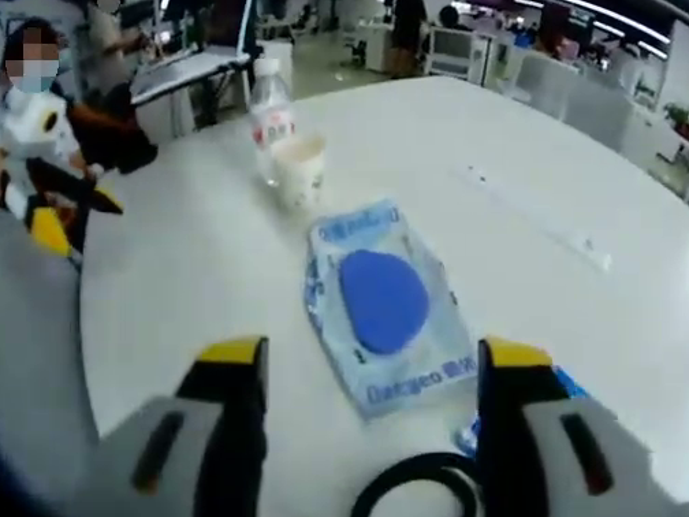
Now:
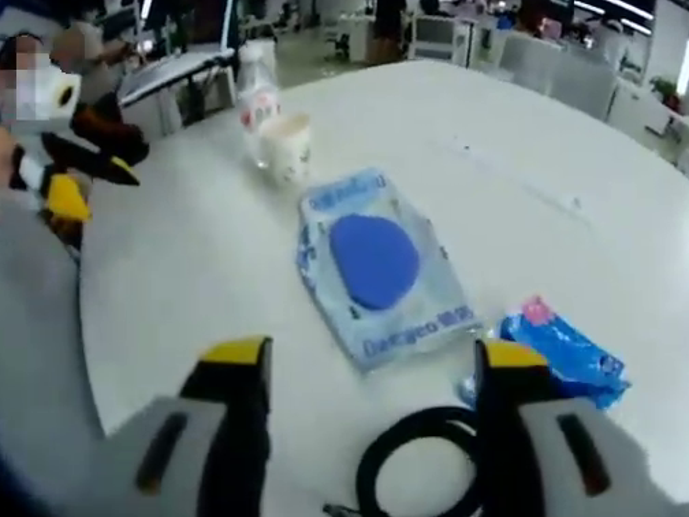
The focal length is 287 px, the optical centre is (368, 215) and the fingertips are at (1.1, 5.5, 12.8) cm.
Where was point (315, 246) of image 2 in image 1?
[323, 281]
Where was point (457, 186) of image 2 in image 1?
[470, 222]
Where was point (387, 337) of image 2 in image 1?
[392, 384]
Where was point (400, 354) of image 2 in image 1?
[404, 404]
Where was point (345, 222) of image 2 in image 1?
[355, 257]
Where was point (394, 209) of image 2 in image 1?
[405, 247]
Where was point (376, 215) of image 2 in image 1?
[387, 252]
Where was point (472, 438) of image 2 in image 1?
[464, 483]
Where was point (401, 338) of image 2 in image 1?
[405, 387]
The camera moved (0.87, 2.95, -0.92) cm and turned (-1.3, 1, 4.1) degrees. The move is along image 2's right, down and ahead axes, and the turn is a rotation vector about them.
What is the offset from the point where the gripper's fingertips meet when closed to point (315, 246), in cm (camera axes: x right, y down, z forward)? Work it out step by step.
In image 1: (323, 281)
Lens distortion: small
Without the rotation = (323, 281) rotated by (1.3, -1, -4.1) degrees = (323, 278)
Parallax in y = 278 − 246 = 32 px
Pixels from centre = 278 − 215 = 63 px
Depth = (focal length × move down − pixels from centre × move ahead) ÷ parallax = (287 × 2.95 − 63 × (-0.92)) ÷ 32 = (846.65 − (-57.96)) ÷ 32 = 904.61 ÷ 32 = 28.3 cm
Right of the camera = (x − centre x) × depth ÷ focal length = (315 − 368) × 28.3 ÷ 287 = -5.2 cm
Down from the camera = (y − centre y) × depth ÷ focal length = (246 − 215) × 28.3 ÷ 287 = 3.1 cm
From the fingertips = (right, down, depth) − fingertips = (-5.2, 3.1, 28.3) − (1.1, 5.5, 12.8) = (-6.3, -2.4, 15.5) cm
Is that point where the fingertips would close? no
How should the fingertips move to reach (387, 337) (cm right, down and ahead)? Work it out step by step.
In image 1: (392, 384)
Lens distortion: too large to triangulate
Depth by eye ≈ 19.7 cm
Right of the camera ≈ 1.4 cm
Down from the camera ≈ 8.9 cm
From the fingertips = (right, down, depth) − fingertips = (1.4, 8.9, 19.7) − (1.1, 5.5, 12.8) = (0.3, 3.4, 6.9) cm
Is that point where the fingertips would close? no
